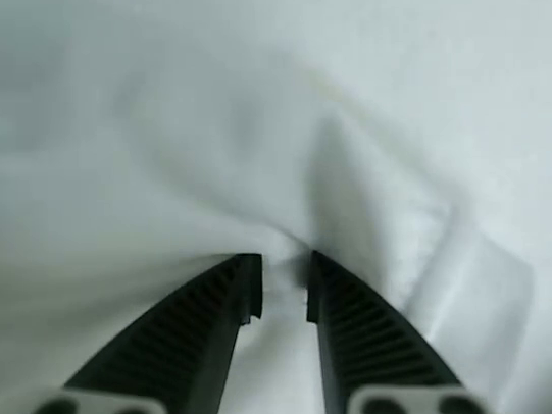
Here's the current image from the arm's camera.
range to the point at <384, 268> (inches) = 4.8
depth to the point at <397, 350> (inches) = 3.7
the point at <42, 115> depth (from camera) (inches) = 4.3
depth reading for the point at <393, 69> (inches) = 4.4
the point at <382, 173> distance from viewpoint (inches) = 4.6
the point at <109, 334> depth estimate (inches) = 4.8
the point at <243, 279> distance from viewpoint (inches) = 4.5
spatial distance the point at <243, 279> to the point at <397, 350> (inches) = 1.6
